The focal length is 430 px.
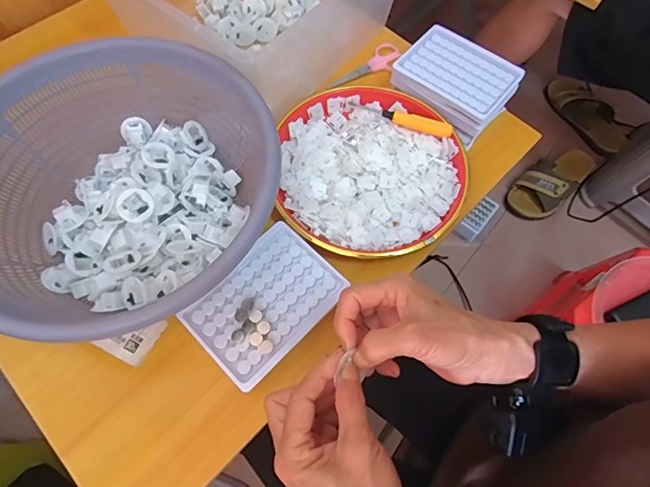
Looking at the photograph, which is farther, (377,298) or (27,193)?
(27,193)

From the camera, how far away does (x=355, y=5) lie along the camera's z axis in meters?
0.562

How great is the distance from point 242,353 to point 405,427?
0.853 ft

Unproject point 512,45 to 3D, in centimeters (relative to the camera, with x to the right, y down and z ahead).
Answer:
(39.9, -42.2, 89.4)

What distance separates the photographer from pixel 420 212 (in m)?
0.462

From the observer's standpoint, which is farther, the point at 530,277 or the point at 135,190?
the point at 530,277

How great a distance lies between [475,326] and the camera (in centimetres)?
29.4

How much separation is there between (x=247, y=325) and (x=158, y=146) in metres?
0.217

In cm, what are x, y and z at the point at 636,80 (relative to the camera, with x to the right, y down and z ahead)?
(56.2, -29.5, 75.3)

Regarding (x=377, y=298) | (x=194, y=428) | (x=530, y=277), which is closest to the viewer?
(x=377, y=298)

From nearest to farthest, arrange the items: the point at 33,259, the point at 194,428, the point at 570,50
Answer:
the point at 194,428, the point at 33,259, the point at 570,50

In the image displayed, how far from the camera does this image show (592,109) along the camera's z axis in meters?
1.112

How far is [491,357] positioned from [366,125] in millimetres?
298

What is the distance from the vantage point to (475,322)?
0.297 metres

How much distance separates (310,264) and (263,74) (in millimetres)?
261

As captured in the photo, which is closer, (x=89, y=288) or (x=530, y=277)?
(x=89, y=288)

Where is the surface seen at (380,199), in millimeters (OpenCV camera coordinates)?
(60, -48, 463)

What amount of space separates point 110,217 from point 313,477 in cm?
30.6

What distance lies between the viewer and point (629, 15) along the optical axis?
0.693 m

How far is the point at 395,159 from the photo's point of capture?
18.89 inches

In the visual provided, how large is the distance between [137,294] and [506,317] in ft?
2.695

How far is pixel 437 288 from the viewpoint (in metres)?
0.950

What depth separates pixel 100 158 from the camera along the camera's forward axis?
18.56 inches
